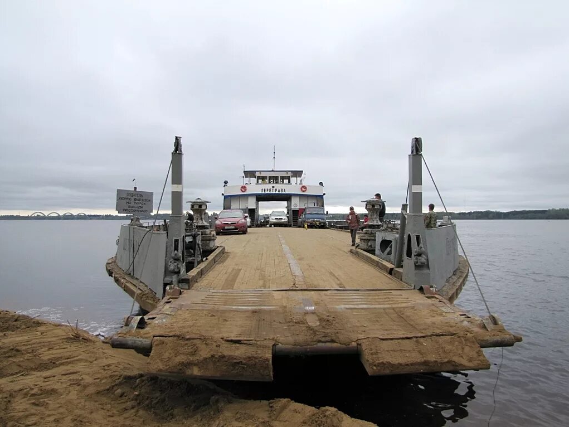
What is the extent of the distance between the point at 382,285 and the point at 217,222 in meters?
14.9

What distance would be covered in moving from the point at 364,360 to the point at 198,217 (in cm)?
786

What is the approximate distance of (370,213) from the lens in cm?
1041

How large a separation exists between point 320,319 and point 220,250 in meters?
5.68

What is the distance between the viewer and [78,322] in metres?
11.2

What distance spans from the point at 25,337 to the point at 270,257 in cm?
533

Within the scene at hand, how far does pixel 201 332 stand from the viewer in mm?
4109

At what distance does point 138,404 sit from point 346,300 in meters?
2.90

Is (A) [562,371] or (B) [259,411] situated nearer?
(B) [259,411]

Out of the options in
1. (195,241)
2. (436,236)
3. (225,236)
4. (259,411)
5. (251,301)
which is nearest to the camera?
(259,411)

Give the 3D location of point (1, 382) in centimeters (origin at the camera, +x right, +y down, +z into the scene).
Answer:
(-348, 208, 469)

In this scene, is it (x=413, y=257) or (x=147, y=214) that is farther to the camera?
(x=147, y=214)

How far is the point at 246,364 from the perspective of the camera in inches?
144

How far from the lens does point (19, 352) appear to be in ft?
19.2

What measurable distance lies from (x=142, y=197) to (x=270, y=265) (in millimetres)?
5298

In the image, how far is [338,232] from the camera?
21546 millimetres

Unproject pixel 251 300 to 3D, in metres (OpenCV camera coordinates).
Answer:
(-0.47, 1.24, 5.44)

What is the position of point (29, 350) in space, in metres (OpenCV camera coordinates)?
(-3.99, 2.15, 5.98)

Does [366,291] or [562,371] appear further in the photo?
[562,371]

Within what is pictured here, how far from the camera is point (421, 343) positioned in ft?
12.8

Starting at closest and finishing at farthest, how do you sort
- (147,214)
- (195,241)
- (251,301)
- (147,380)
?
(147,380) → (251,301) → (195,241) → (147,214)

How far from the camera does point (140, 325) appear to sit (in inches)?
167

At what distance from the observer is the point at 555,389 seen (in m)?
6.26
